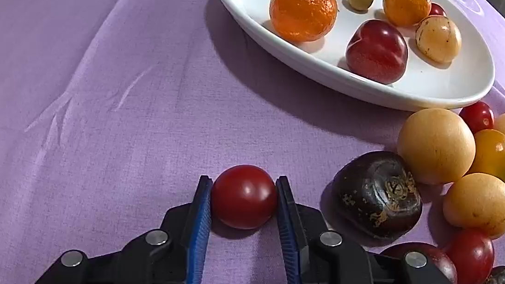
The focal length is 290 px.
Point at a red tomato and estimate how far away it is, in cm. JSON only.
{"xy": [244, 196], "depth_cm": 10.8}
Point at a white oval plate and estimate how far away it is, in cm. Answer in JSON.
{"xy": [447, 84], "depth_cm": 18.4}
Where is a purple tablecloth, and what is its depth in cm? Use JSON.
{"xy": [58, 75], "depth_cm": 17.3}
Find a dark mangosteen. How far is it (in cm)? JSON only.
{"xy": [380, 200], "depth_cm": 10.9}
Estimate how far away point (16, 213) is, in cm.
10.8
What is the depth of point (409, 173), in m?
0.121
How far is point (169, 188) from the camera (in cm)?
13.0
